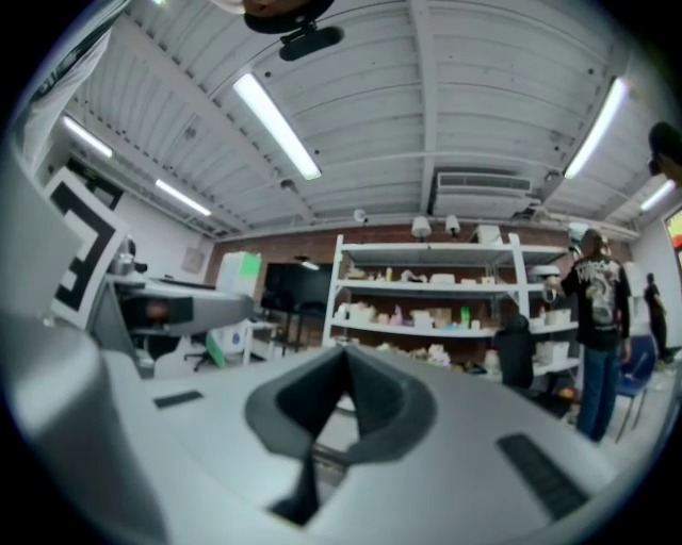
> between point (287, 328) and point (371, 285) which is further from camera
Point (287, 328).
> between point (438, 247) and point (393, 265) which is further from camera
Point (393, 265).
> between point (329, 281) and point (299, 258) which is further from camera
Point (299, 258).
> How far does the camera sit from point (299, 181)?
Approx. 7.2 feet.
